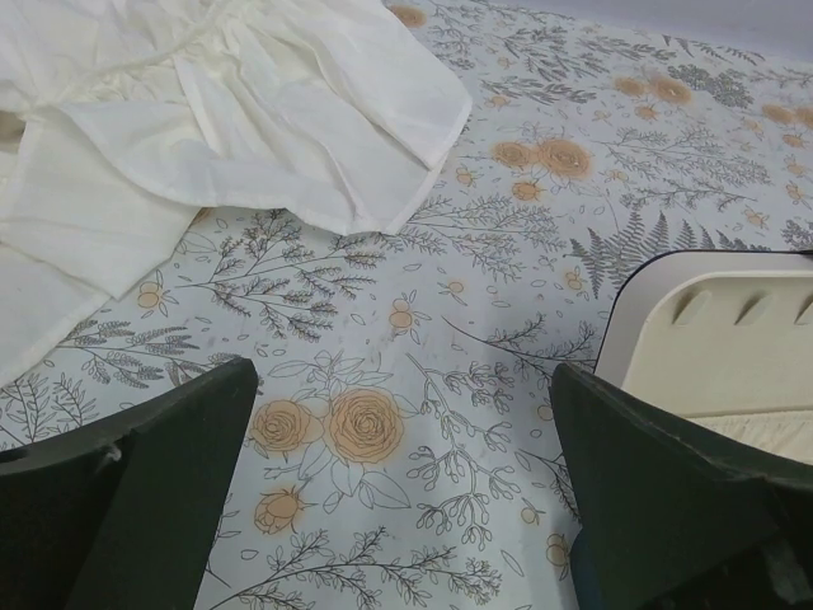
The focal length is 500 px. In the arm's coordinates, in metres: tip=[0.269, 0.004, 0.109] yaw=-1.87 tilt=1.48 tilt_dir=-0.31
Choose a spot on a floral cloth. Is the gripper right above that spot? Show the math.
Floral cloth: at (402, 482)
Spot straight below the gripper: (373, 474)
Error right in the picture ≈ 0.014 m
Error up in the picture ≈ -0.003 m
Picture right, in the arm's axes = (cos(yaw), sin(yaw)) = (cos(-1.87), sin(-1.87)) = (-0.295, -0.956)
Picture up, in the arm's axes = (-sin(yaw), cos(yaw)) = (0.956, -0.295)
Move = error right × picture right + error up × picture up = 0.014 × (-0.295, -0.956) + (-0.003) × (0.956, -0.295) = (-0.007, -0.012) m
New position = tip + move = (0.269, 0.004) + (-0.007, -0.012) = (0.262, -0.008) m
Distance to move = √((-0.007)² + (-0.012)²) = 0.014 m
Lined up (within 0.02 m)? 0.014 < 0.02, so yes
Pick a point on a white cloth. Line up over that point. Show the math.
White cloth: at (168, 108)
Spot straight below the gripper: (373, 474)
Error right in the picture ≈ -0.137 m
Error up in the picture ≈ 0.202 m
Picture right, in the arm's axes = (cos(yaw), sin(yaw)) = (cos(-1.87), sin(-1.87)) = (-0.295, -0.956)
Picture up, in the arm's axes = (-sin(yaw), cos(yaw)) = (0.956, -0.295)
Move = error right × picture right + error up × picture up = -0.137 × (-0.295, -0.956) + 0.202 × (0.956, -0.295) = (0.234, 0.071) m
New position = tip + move = (0.269, 0.004) + (0.234, 0.071) = (0.503, 0.075) m
Distance to move = √(0.234² + 0.071²) = 0.245 m
Lined up already (within 0.02 m)? 0.245 ≥ 0.02, so no
